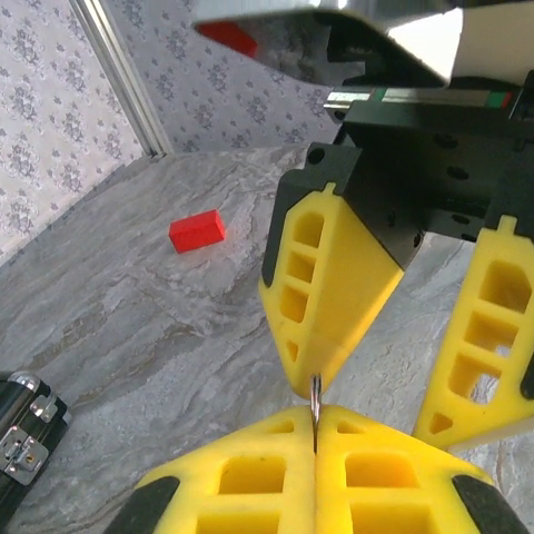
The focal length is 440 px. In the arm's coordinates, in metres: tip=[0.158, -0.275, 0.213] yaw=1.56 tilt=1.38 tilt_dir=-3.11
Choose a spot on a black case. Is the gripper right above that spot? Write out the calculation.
Black case: pixel (6, 419)
Going straight down, the gripper lands: below the image
Gap right in the image ≈ -0.251 m
Gap up in the image ≈ 0.122 m
Image right, in the arm's axes = (cos(yaw), sin(yaw)) = (cos(1.56), sin(1.56)) = (0.011, 1.000)
Image up, in the arm's axes = (-sin(yaw), cos(yaw)) = (-1.000, 0.011)
Move = gap right × image right + gap up × image up = -0.251 × (0.011, 1.000) + 0.122 × (-1.000, 0.011) = (-0.125, -0.250) m
Goal = tip + move = (0.158, -0.275) + (-0.125, -0.250) = (0.033, -0.525) m
Length of the move = √((-0.125)² + (-0.250)²) = 0.280 m
Lined up (within 0.02 m)? 0.280 ≥ 0.02, so no
